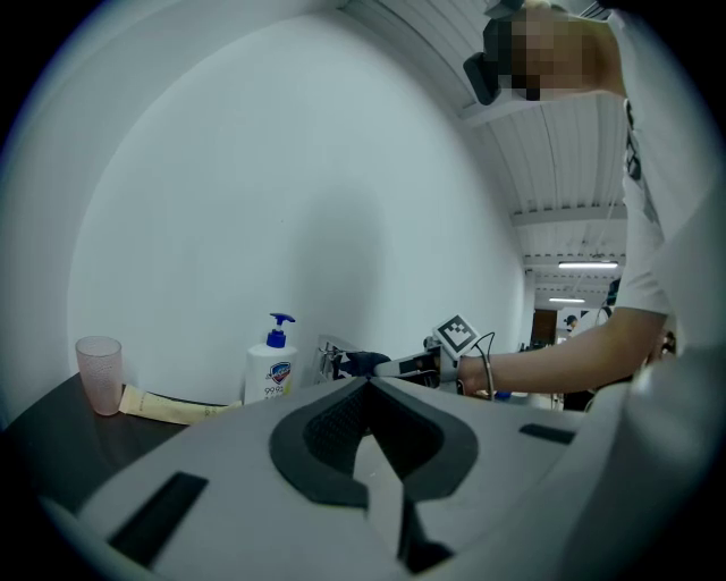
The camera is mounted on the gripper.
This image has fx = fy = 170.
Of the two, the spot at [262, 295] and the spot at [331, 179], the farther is the spot at [331, 179].
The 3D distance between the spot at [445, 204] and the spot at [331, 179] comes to 559 mm.
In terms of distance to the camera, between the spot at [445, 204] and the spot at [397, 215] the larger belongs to the spot at [445, 204].
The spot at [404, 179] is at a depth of 531 mm.
